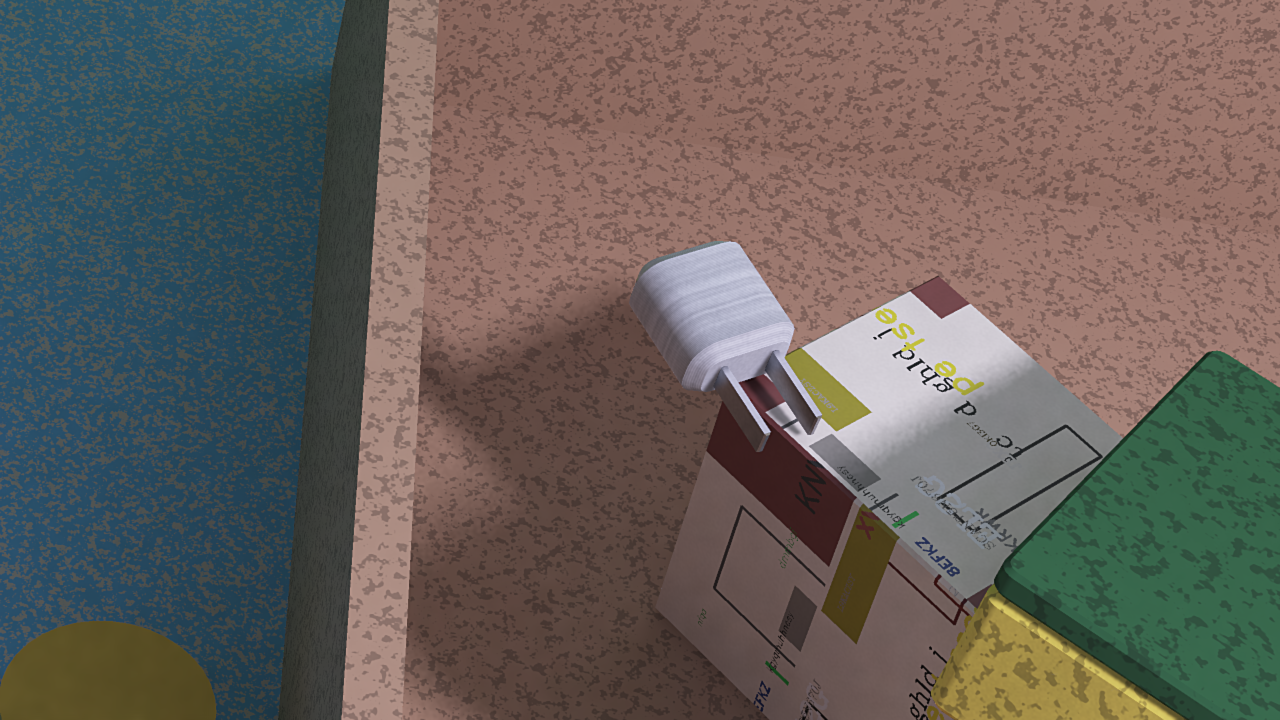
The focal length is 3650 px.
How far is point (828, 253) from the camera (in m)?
0.901
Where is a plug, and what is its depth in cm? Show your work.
Position in the image: (721, 330)
Endpoints: (680, 381), (784, 312)
Size in the image = sqrt((784 - 680)**2 + (381 - 312)**2) = 125 px
Actual size ~ 2.6 cm
Depth = focal length * actual size / size in the image = 3650 * 2.6 / 125 = 75.9 cm
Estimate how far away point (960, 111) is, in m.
0.913
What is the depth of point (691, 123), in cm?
91.5
